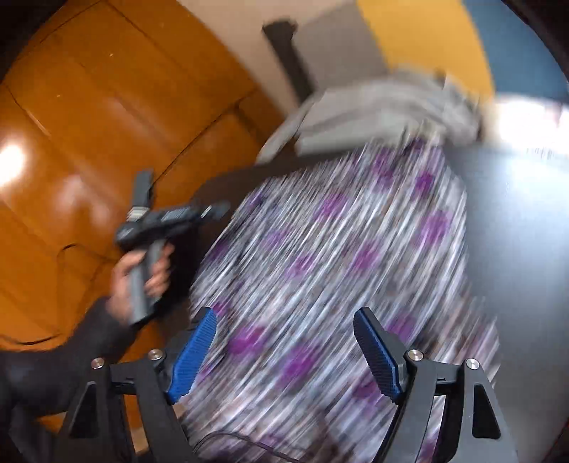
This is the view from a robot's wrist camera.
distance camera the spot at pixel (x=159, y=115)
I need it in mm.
804 mm.
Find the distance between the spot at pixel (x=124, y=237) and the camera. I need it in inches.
9.7 in.
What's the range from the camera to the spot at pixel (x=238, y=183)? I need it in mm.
597 mm.
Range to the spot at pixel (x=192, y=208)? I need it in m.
0.308 m.
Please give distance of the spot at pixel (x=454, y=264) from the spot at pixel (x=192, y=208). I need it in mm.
340 mm.
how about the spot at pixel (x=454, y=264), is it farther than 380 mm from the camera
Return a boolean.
False
